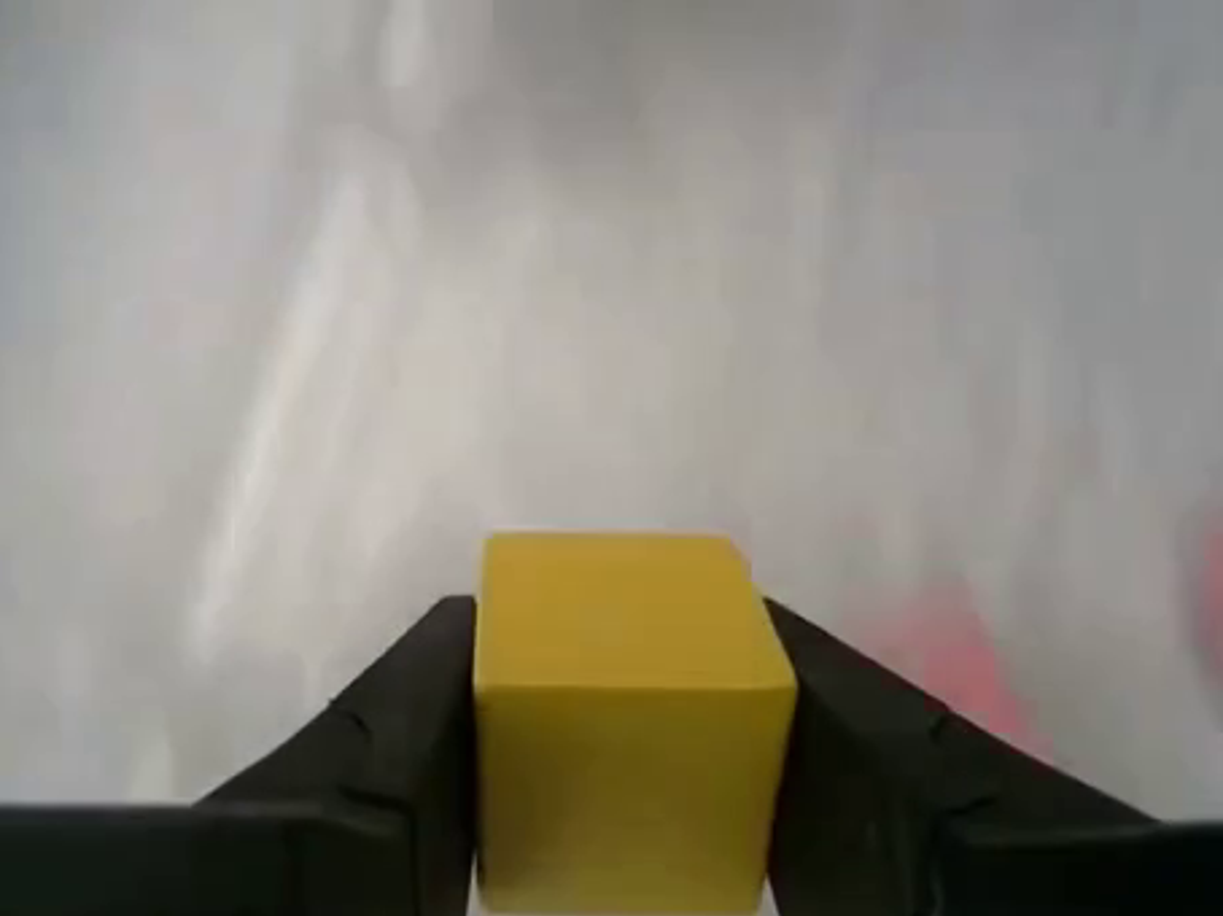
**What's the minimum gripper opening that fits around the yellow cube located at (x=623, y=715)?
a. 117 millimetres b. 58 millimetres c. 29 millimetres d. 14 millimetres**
c

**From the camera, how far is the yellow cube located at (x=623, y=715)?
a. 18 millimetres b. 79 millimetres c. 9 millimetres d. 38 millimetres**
b

